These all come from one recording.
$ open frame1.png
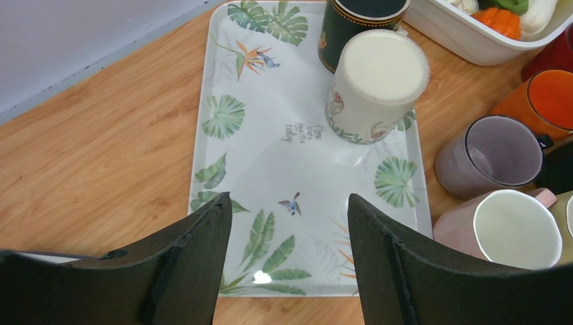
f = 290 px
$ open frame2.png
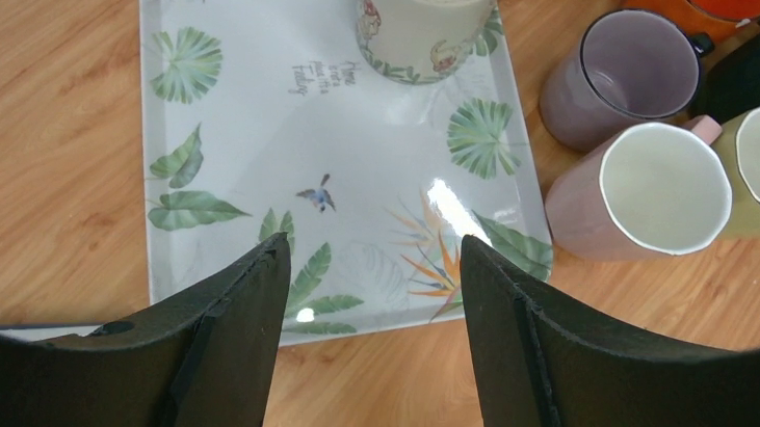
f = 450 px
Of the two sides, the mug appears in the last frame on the right.
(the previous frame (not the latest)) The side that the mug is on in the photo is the right.
